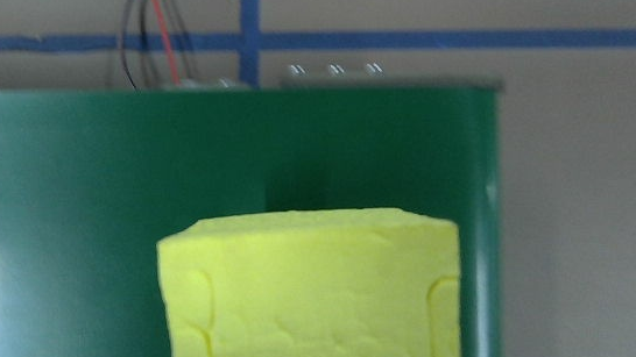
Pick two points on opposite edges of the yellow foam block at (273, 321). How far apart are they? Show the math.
Actual span ≈ 5.9 cm
Edge pixels: (169, 324), (457, 318)
Span in pixels = √((457 − 169)² + (324 − 318)²) = 288 px
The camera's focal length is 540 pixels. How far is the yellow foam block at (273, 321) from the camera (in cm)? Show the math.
Depth = focal length × actual span / span in pixels = 540 × 5.9 / 288 = 11.1 cm
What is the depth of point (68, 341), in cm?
19.1
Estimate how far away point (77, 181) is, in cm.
19.5
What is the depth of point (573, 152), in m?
0.255
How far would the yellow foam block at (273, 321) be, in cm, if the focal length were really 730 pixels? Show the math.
Depth = focal length × actual span / span in pixels = 730 × 5.9 / 288 = 15.0 cm
